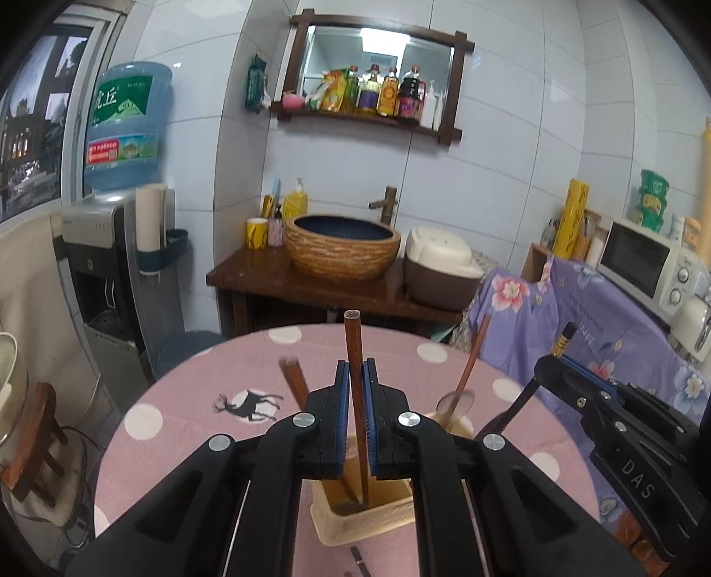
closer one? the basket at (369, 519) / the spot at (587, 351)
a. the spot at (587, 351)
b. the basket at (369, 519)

b. the basket at (369, 519)

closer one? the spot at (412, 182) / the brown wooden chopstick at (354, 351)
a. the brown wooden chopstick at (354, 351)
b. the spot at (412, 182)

a. the brown wooden chopstick at (354, 351)

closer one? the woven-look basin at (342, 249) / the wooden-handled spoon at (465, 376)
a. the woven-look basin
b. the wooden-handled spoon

b. the wooden-handled spoon

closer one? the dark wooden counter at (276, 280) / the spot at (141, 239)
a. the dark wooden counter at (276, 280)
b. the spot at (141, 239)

b. the spot at (141, 239)

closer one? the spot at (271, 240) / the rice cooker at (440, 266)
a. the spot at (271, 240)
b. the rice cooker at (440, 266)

b. the rice cooker at (440, 266)

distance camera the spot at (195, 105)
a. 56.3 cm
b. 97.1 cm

a. 56.3 cm

